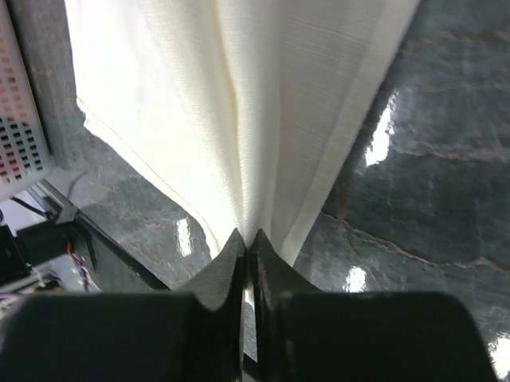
Centering the tool tip on the cloth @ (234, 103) calls for a sideways translation of 0.7 centimetres to the left.
The camera sees the basket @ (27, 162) at a depth of 39.9 centimetres.
Taken left-right from the claw, the basket is located 29.0 centimetres to the left.
The forward distance from the fingertips along the approach axis to the cloth is 4.7 centimetres.
